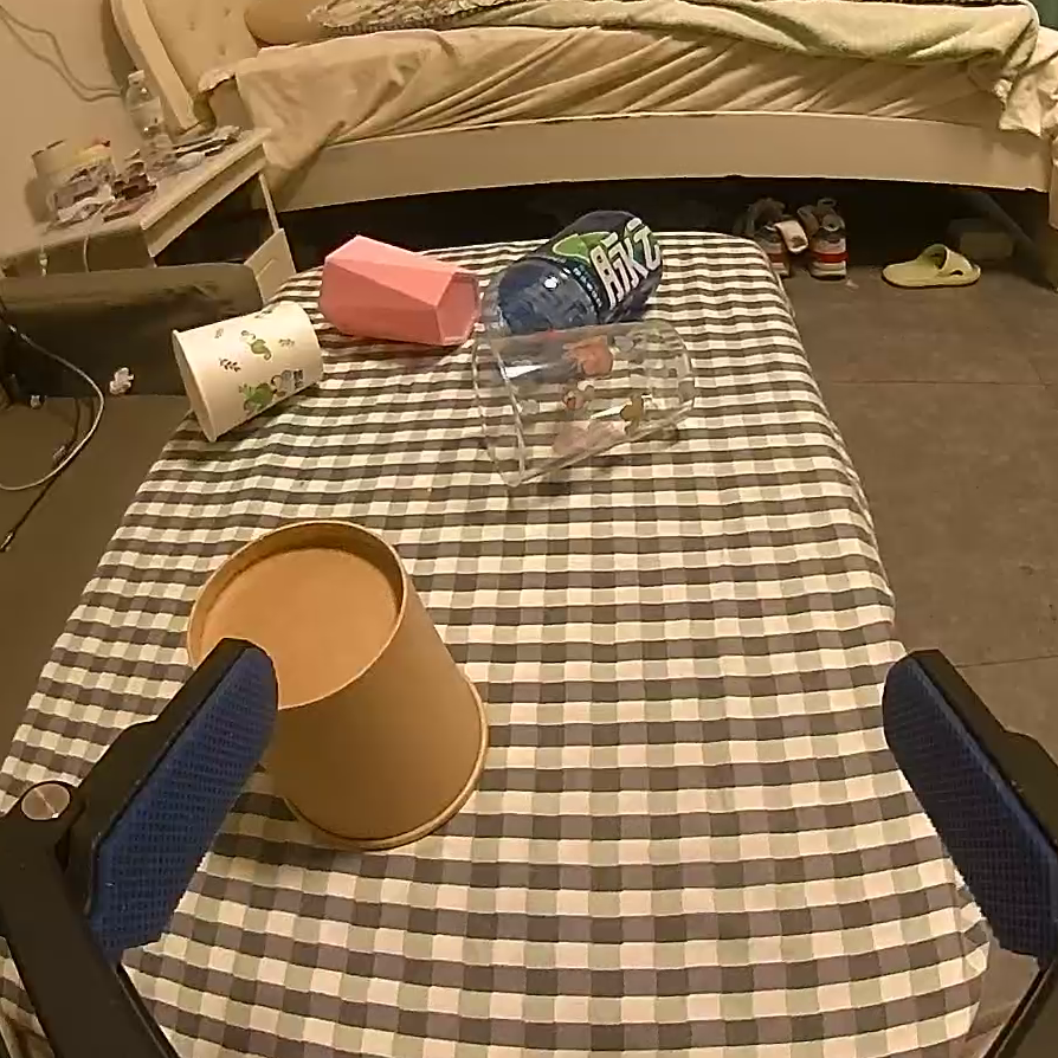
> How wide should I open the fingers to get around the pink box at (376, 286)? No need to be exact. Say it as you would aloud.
six centimetres
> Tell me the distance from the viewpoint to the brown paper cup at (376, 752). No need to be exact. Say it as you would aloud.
twenty centimetres
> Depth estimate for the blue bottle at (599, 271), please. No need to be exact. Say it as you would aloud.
forty-one centimetres
